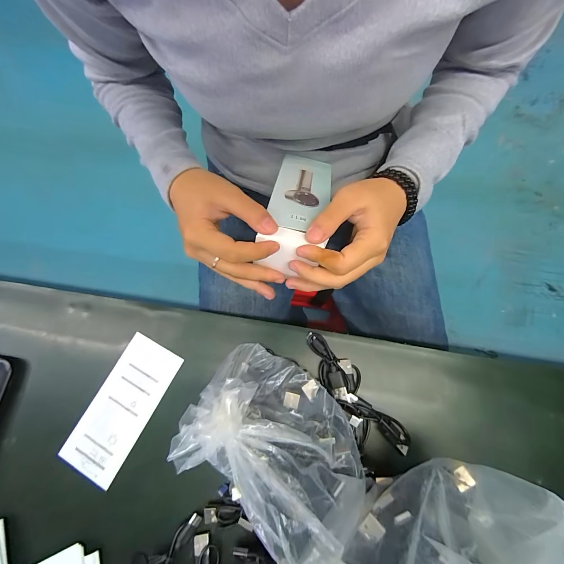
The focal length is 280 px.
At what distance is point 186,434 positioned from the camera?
18.8cm

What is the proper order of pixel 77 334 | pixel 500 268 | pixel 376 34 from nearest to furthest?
pixel 376 34 < pixel 77 334 < pixel 500 268

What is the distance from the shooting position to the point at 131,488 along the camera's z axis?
24.5cm

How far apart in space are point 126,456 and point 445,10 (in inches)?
15.81

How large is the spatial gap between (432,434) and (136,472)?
0.920 feet

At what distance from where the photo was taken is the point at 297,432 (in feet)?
0.667

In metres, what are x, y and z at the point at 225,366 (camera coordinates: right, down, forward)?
(-0.048, 0.072, 0.243)

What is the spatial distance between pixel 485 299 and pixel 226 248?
42.83 inches

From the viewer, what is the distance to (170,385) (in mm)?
262

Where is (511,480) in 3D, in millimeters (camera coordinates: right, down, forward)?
(132, 113, 166)

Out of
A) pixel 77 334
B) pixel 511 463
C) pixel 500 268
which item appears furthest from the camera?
pixel 500 268

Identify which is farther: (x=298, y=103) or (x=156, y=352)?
(x=156, y=352)

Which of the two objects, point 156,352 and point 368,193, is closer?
point 368,193

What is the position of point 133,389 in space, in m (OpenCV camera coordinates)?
(-0.136, 0.099, 0.261)

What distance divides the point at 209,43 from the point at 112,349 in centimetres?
26.7

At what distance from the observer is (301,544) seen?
15.3 cm

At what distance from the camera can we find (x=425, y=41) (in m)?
0.195

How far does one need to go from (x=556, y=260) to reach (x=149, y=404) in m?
1.332

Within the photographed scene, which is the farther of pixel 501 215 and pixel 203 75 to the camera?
pixel 501 215

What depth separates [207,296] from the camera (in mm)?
441

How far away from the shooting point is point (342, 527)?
18.0cm

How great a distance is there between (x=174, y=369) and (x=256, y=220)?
0.509 ft

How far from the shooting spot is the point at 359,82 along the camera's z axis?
0.212 meters
